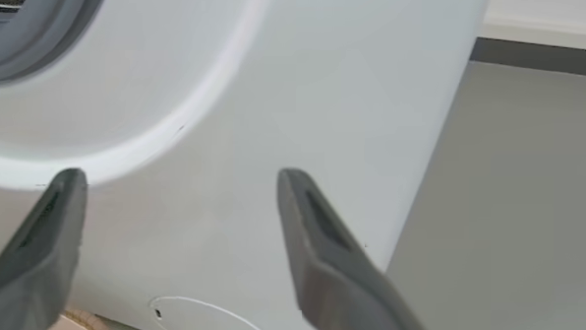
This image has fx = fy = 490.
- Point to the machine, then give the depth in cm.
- x=254, y=33, 19.4 centimetres
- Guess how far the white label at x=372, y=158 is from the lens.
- not in the image
